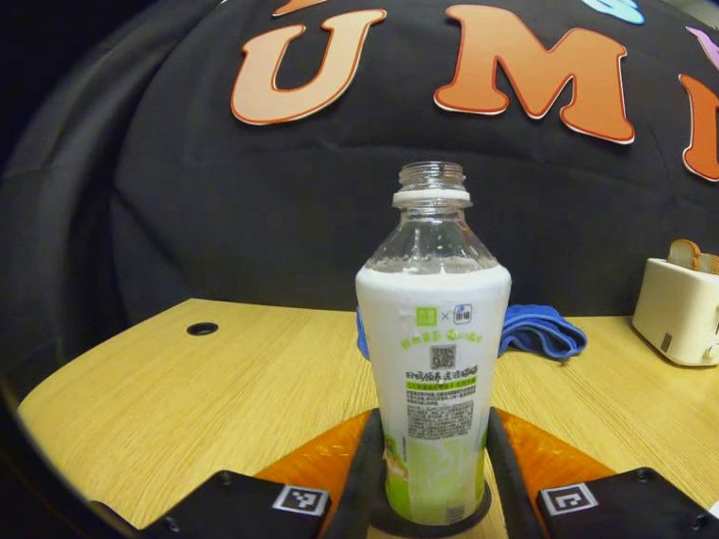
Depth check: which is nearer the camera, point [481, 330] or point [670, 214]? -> Point [481, 330]
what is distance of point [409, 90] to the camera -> 39.0 cm
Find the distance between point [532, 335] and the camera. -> 35.1 cm
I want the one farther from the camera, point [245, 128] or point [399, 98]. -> Point [245, 128]
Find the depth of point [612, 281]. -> 41.5 cm
